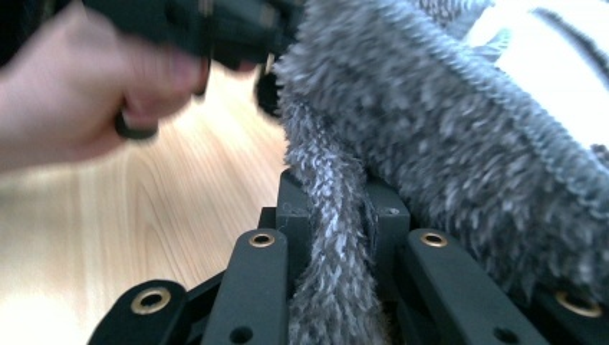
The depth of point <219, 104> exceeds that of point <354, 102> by 10.1 inches.
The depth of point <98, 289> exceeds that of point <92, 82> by 2.6 inches.
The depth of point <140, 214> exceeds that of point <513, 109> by 6.9 inches.
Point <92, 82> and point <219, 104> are 8.2 inches apart.
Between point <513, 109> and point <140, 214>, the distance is 9.9 inches.
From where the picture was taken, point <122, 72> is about 5.2 inches away.
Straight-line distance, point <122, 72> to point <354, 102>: 4.1 inches.
